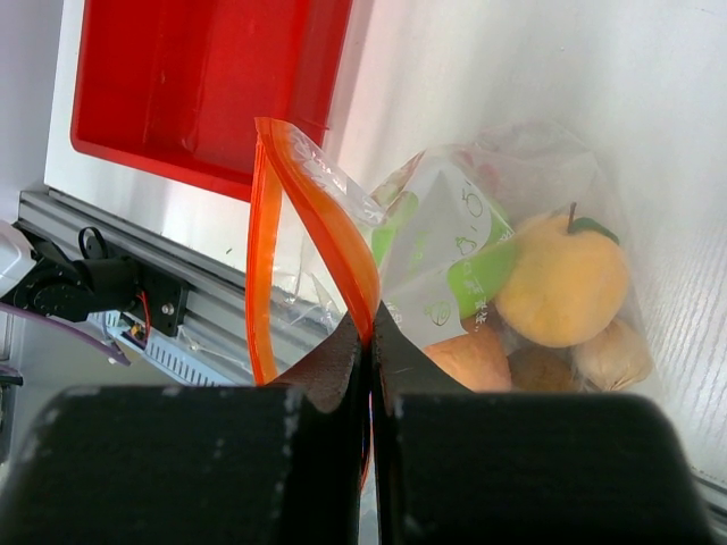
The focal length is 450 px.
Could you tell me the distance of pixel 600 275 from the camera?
0.266m

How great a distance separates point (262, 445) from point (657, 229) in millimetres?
323

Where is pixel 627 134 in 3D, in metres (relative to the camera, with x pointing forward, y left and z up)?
(0.295, -0.174, 0.095)

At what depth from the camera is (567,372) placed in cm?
30.3

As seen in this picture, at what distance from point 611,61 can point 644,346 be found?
194 millimetres

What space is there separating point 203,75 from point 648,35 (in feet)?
1.379

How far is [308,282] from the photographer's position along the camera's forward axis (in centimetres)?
41.5

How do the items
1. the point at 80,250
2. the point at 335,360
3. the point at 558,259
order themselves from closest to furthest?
the point at 335,360 < the point at 558,259 < the point at 80,250

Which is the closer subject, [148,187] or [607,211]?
[607,211]

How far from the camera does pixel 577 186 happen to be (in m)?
0.311

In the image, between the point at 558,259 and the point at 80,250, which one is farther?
the point at 80,250

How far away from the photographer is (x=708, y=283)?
10.87 inches

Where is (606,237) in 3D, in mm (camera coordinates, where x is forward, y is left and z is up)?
(276, -148, 24)

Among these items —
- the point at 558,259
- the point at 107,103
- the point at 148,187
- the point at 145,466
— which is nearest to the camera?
the point at 145,466

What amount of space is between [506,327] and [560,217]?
0.085m

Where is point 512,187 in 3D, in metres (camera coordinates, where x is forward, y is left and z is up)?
(0.333, -0.108, 0.066)

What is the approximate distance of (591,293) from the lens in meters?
0.267

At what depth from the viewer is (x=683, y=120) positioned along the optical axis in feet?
0.918

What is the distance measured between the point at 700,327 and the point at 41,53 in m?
0.859

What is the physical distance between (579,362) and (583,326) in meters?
0.038

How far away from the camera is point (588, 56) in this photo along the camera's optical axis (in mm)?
305

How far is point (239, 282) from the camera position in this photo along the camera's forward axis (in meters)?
0.476

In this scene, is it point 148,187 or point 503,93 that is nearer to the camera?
point 503,93
